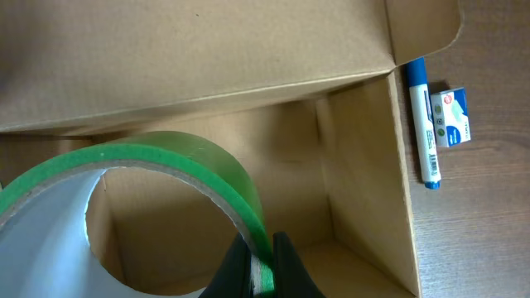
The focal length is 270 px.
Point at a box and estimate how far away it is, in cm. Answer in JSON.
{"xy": [448, 100], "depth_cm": 25.1}
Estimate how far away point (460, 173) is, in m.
0.28
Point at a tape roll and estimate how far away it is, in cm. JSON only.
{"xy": [50, 266], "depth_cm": 10.1}
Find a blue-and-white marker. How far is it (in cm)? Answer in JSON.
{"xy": [416, 73], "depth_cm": 24.5}
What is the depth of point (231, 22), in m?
0.12
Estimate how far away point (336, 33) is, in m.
0.13
